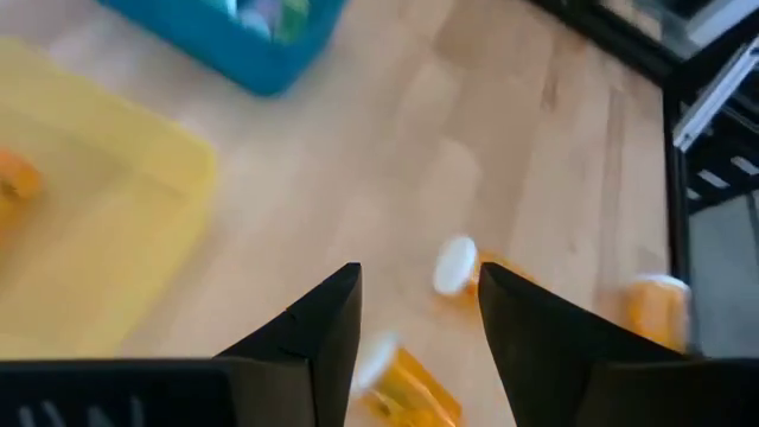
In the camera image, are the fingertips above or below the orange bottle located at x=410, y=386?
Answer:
above
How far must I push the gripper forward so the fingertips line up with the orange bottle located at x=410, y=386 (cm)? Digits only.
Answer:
10.3
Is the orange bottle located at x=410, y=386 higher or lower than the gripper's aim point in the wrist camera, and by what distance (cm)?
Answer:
down by 13.6
